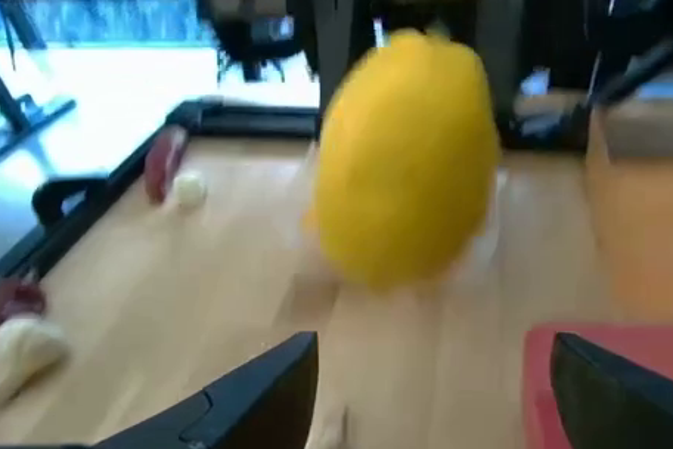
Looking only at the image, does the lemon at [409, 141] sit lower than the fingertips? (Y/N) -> N.
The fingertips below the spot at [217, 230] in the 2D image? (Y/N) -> Y.
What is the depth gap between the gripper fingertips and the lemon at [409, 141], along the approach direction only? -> Roughly 1.3 cm.
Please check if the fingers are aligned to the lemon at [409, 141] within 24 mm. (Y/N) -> N
